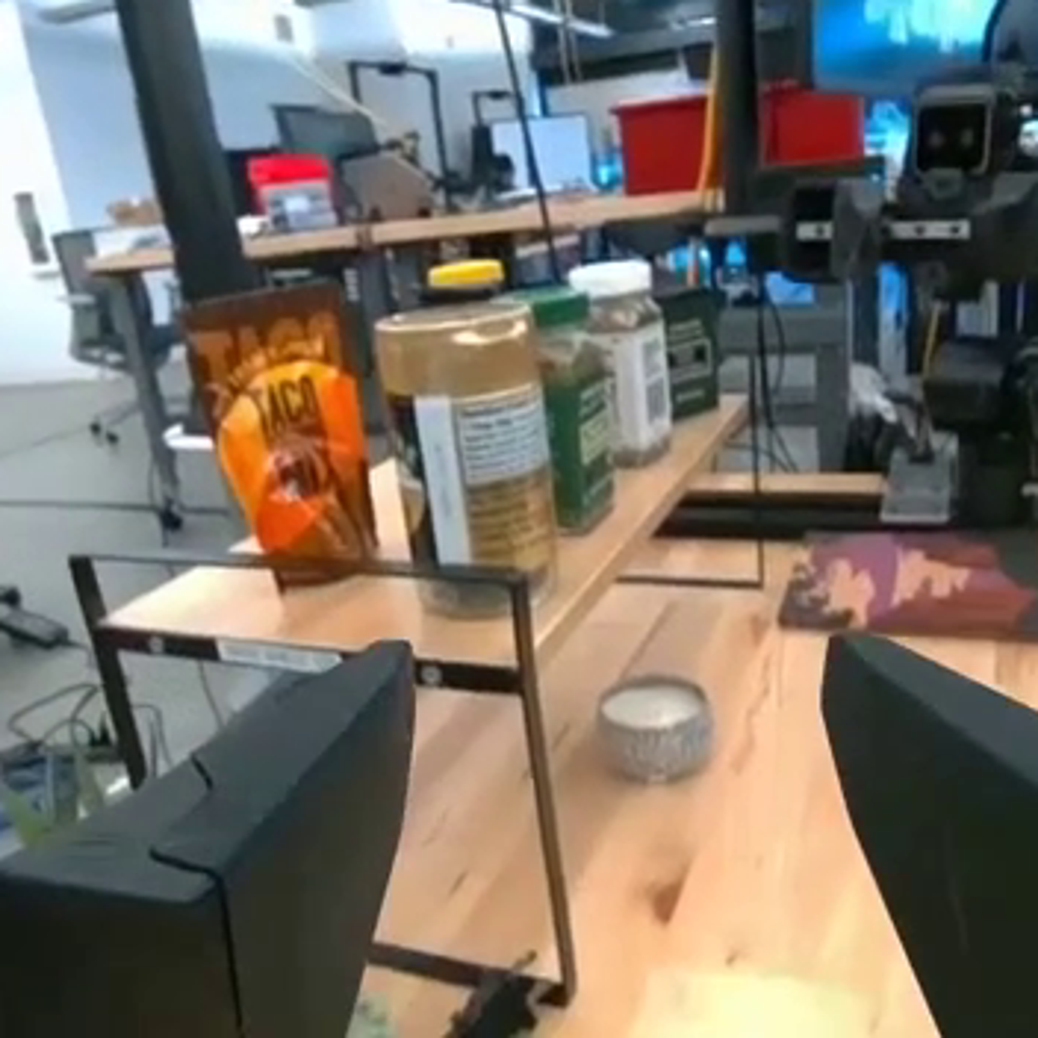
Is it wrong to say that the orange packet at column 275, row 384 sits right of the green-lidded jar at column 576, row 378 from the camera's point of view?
yes

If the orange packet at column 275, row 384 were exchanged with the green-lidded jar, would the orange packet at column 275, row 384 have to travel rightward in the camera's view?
yes

